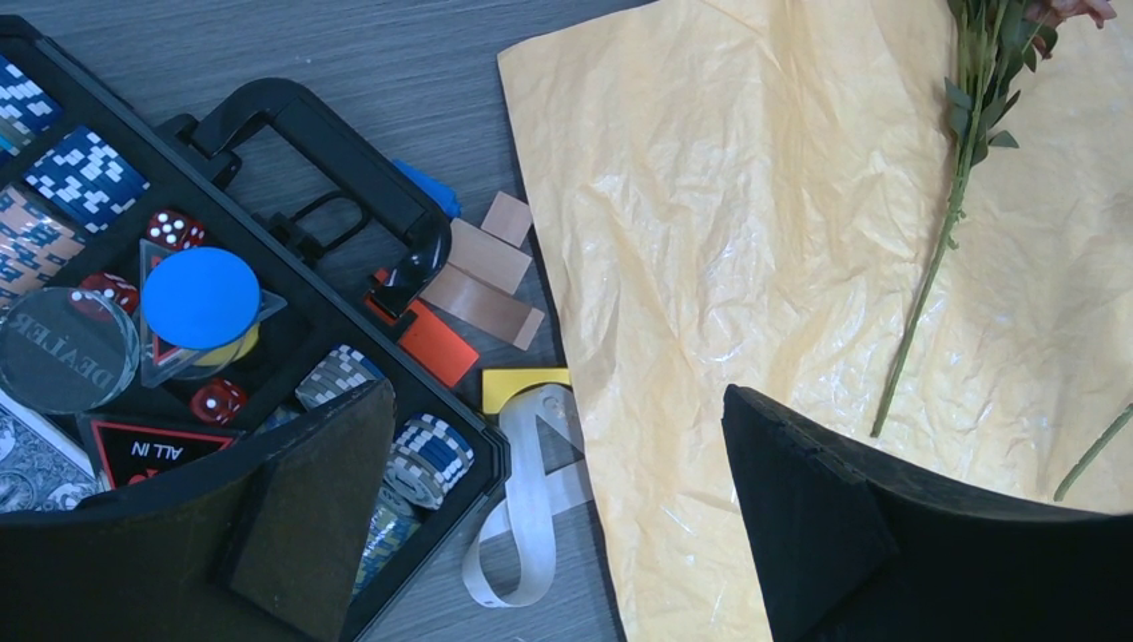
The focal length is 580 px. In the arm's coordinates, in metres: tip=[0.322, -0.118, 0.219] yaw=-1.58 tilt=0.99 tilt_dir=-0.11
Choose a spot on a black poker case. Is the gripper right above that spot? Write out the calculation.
Black poker case: at (182, 153)
Where the gripper would land: (511, 389)
Offset right in the picture ~ -0.165 m
Offset up in the picture ~ 0.116 m
Picture right, in the arm's axes = (cos(yaw), sin(yaw)) = (cos(-1.58), sin(-1.58)) = (-0.009, -1.000)
Picture up, in the arm's axes = (-sin(yaw), cos(yaw)) = (1.000, -0.009)
Move = offset right * picture right + offset up * picture up = -0.165 * (-0.009, -1.000) + 0.116 * (1.000, -0.009) = (0.117, 0.164) m
Target = tip + move = (0.322, -0.118) + (0.117, 0.164) = (0.439, 0.046) m
Length of the move = sqrt(0.117**2 + 0.164**2) = 0.201 m
Lined up (within 0.02 m)? 0.201 >= 0.02, so no
